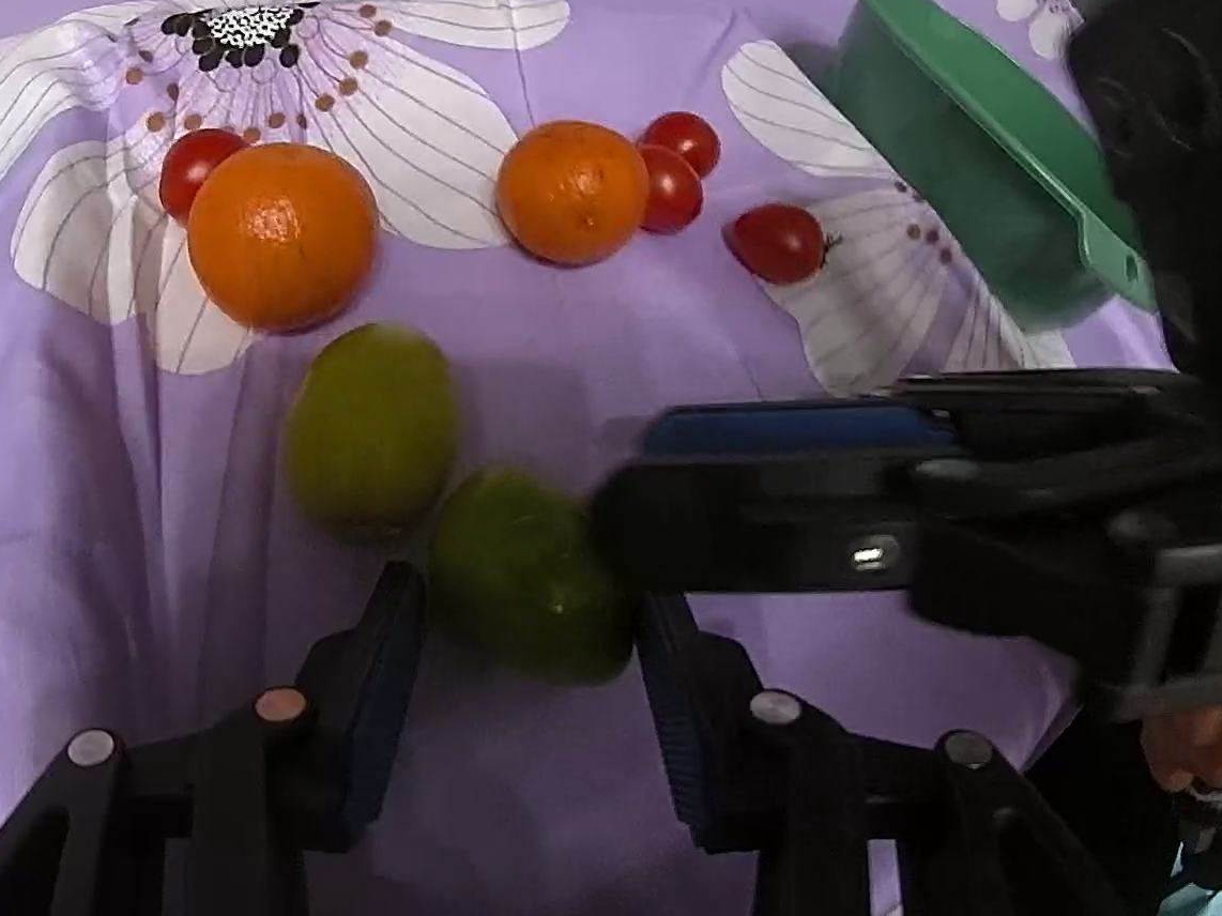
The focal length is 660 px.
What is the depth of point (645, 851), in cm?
11.3
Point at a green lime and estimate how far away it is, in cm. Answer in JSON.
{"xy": [527, 585], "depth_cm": 10.7}
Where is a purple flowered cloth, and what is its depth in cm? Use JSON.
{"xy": [2, 521], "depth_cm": 8.5}
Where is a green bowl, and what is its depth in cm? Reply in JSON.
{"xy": [967, 144], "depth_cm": 18.9}
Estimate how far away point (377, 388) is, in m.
0.118
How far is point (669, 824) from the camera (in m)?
0.117
